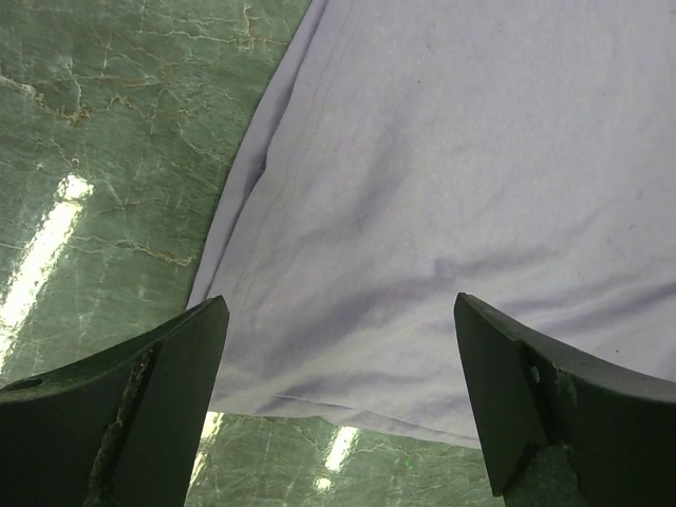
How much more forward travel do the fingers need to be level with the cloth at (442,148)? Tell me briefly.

Close to 145 millimeters.

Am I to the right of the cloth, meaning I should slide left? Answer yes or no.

no

